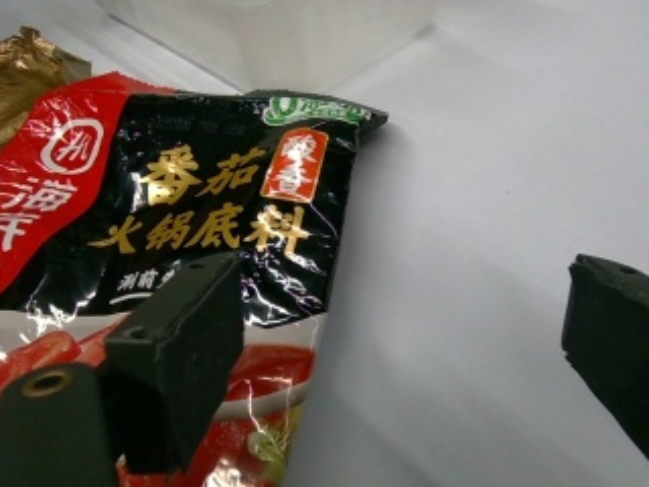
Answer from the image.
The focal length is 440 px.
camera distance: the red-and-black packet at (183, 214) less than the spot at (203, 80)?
yes
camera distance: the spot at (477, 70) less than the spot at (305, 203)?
no
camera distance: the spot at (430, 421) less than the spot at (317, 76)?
yes
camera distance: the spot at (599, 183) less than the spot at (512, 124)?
yes
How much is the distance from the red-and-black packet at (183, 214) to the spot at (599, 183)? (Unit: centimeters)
Taking depth into account, the red-and-black packet at (183, 214) and the spot at (599, 183) are 15.8 centimeters apart.
